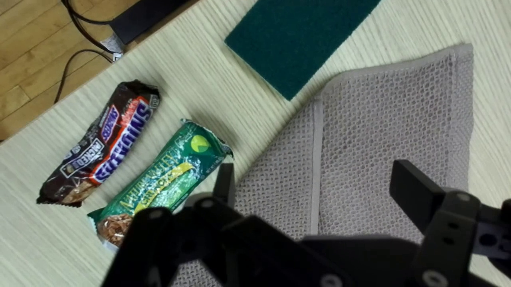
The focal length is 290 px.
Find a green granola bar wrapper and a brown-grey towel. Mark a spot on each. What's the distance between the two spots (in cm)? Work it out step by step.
Green granola bar wrapper: at (171, 171), depth ≈ 23.2 cm
Brown-grey towel: at (359, 119), depth ≈ 25.8 cm
Difference in the image plane ≈ 16.4 cm
Depth difference = 25.8 - 23.2 = 2.6 cm
Distance = sqrt(difference in the image plane^2 + depth difference^2) = sqrt(16.4^2 + 2.6^2) = 16.6 cm
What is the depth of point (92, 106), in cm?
23.8
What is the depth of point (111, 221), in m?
0.242
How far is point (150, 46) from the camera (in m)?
0.233
